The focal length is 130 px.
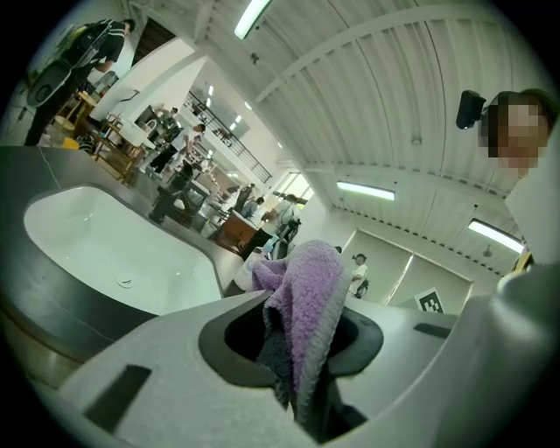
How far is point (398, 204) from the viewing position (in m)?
2.269

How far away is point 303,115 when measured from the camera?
201.0cm

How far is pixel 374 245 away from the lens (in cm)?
324.9

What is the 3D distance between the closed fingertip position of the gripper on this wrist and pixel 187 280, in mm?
306

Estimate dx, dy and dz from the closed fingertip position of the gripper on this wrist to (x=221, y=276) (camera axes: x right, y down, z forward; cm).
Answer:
(-19.8, 10.6, 25.4)

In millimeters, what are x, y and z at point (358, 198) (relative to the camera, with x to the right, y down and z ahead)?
(1923, -681, 3173)

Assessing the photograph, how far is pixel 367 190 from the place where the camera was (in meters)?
2.133

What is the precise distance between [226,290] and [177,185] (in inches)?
13.51

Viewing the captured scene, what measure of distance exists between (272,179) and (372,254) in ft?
15.959

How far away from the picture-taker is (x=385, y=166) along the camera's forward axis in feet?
5.941

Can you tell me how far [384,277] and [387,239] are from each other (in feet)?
3.319

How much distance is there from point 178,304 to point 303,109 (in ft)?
9.239

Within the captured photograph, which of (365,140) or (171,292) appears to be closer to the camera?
(171,292)

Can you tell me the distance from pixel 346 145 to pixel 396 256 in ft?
9.687

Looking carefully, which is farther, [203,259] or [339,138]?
[339,138]

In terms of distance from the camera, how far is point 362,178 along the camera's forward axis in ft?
8.052

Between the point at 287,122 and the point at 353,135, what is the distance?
1.449m

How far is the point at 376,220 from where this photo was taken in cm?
335.9

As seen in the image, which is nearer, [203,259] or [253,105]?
[203,259]

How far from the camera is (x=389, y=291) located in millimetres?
2495

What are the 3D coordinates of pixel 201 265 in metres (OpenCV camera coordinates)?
(-0.254, 0.127, 0.359)

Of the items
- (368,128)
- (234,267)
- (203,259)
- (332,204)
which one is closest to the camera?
(203,259)

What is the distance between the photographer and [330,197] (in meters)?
4.194

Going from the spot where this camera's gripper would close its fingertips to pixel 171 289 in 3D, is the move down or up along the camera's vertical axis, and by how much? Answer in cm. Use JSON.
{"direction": "down", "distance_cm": 8.1}

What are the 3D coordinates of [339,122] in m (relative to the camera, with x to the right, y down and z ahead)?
(0.881, -1.617, 1.721)

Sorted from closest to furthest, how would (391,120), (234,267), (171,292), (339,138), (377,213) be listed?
(171,292)
(234,267)
(391,120)
(339,138)
(377,213)

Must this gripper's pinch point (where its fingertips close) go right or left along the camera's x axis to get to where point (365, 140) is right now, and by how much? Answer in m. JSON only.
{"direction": "right", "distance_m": 1.259}
